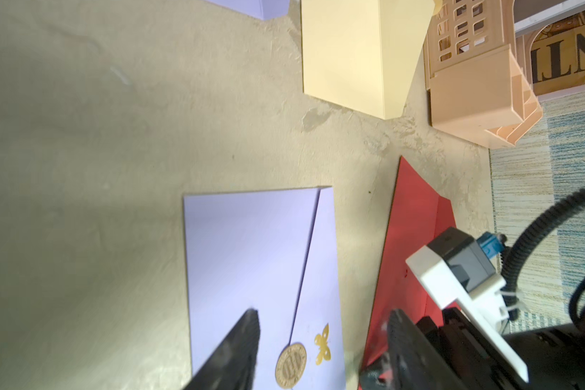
<question>Would the red envelope have to move rightward in the picture to reach its centre?
A: no
B: yes</question>
<answer>A</answer>
<question>Is the gripper's right side, from the camera's view, the side facing the red envelope?
A: yes
B: no</question>
<answer>A</answer>
<question>If you swept your eyes down from the top edge of the picture, which of the red envelope or the round gold seal would you come to first?
A: the red envelope
B: the round gold seal</question>
<answer>A</answer>
<question>If the red envelope were put where the round gold seal is and the round gold seal where the red envelope is, would the round gold seal be moving away from the camera?
A: no
B: yes</question>
<answer>B</answer>
<question>Switching sharp focus from the round gold seal to the red envelope, should the focus distance move farther or nearer?
A: farther
B: nearer</question>
<answer>A</answer>
<question>A caption banner slides in from one edge of the photo. From which edge, top or bottom, must it come to cover the round gold seal before the red envelope?
A: top
B: bottom</question>
<answer>B</answer>
